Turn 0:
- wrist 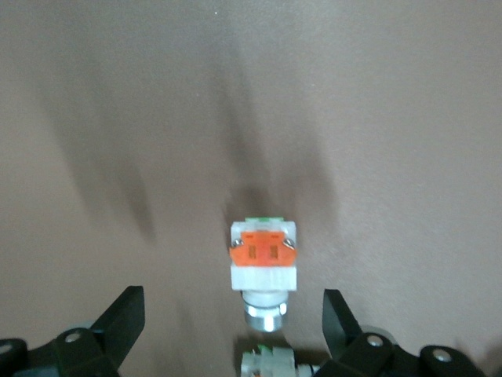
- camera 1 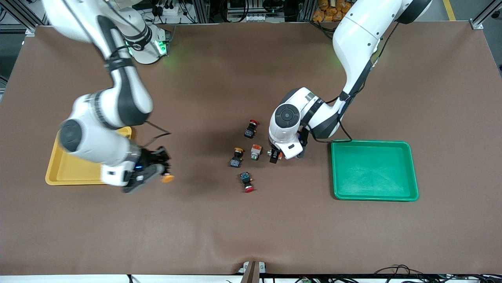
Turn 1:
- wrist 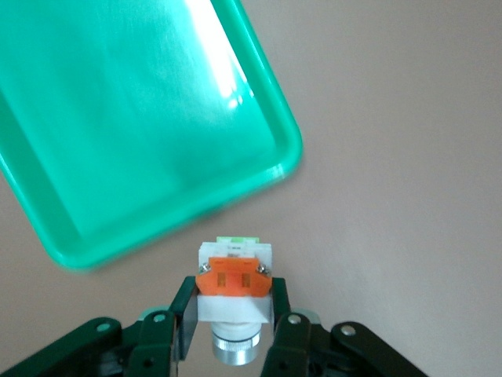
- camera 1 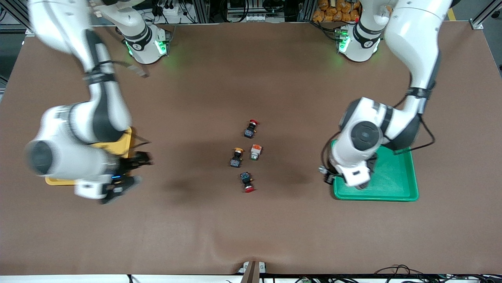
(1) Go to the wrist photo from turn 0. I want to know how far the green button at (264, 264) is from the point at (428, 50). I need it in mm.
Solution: About 147 mm.
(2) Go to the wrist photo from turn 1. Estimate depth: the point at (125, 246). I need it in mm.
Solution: It's about 270 mm away.
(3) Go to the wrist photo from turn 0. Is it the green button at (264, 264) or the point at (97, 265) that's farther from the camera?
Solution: My answer is the point at (97, 265).
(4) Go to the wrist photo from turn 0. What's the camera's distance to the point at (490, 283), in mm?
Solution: The depth is 188 mm.
